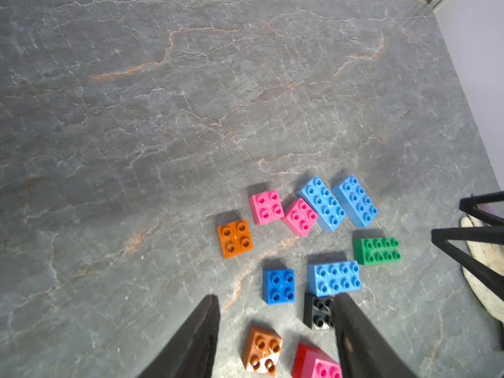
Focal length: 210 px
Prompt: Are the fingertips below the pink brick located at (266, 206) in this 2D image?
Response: yes

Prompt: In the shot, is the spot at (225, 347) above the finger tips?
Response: no

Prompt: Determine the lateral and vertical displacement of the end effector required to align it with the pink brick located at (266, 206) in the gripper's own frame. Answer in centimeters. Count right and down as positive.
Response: [-0.6, 4.4]

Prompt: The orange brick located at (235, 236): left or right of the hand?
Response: left

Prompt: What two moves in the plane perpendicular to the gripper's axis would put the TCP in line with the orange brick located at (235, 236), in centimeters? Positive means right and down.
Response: [-4.0, 6.0]

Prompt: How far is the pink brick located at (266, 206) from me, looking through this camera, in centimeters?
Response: 24.7

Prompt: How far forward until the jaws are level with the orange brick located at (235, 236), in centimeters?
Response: 11.8

